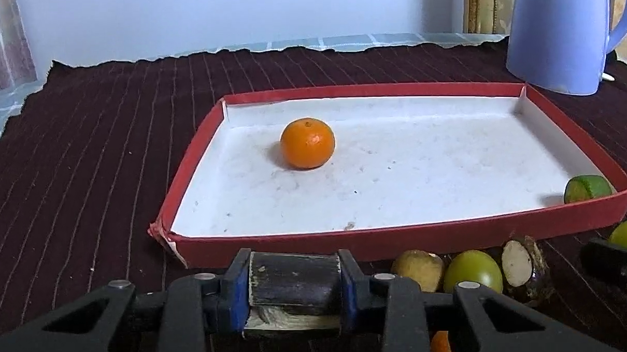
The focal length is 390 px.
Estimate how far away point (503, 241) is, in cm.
20.7
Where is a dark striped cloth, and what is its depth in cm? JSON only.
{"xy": [54, 207], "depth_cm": 28.2}
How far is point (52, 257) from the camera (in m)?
0.231
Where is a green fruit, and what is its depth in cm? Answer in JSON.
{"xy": [472, 265], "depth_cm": 17.0}
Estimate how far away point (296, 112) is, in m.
0.358
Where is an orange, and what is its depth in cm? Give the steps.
Position in the image: (308, 140)
Opposite edges: (280, 143), (335, 143)
Size in the image = 335 - 280 = 55 px
Physical size ≈ 4.2 cm
Depth = focal length × physical size / size in the image = 390 × 4.2 / 55 = 29.8 cm
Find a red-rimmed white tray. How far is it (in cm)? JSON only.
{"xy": [440, 167], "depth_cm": 28.7}
